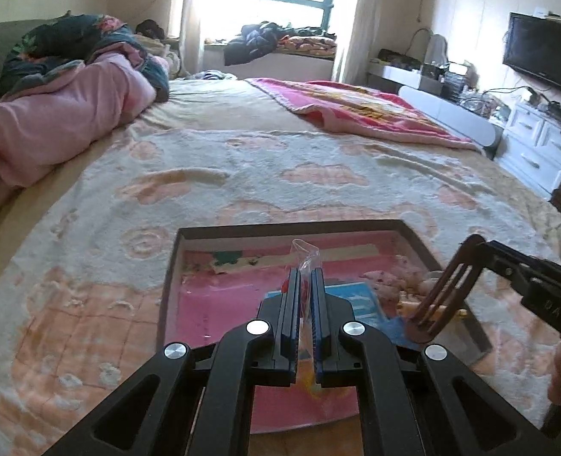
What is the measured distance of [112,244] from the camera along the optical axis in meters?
0.309

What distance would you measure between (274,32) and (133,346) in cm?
288.9

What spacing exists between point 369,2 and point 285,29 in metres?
0.969

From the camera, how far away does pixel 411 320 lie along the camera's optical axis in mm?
215

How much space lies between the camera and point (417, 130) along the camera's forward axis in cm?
84.5

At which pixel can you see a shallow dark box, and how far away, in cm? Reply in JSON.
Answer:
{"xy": [168, 283], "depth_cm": 23.6}

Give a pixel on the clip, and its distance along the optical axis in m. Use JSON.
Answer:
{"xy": [409, 307], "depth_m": 0.223}

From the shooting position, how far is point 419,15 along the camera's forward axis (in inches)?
75.20

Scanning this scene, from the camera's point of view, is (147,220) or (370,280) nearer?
(370,280)

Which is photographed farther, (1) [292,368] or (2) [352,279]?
(2) [352,279]

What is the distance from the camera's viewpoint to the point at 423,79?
5.850 ft

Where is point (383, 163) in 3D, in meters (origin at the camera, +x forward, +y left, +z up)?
(0.583, -0.244, 0.153)

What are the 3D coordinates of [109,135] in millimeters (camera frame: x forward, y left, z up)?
(585, 481, 246)

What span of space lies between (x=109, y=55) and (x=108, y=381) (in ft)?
2.923

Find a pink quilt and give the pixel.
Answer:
[48,130]

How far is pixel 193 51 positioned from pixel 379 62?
1.939 meters

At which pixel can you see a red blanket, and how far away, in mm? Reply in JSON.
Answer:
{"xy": [369, 108], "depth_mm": 977}

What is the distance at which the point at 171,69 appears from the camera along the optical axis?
1.714 metres

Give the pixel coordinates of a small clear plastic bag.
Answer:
(305, 251)

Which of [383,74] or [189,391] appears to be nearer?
[189,391]

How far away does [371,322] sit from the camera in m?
0.252

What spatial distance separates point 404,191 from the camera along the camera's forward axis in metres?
0.494
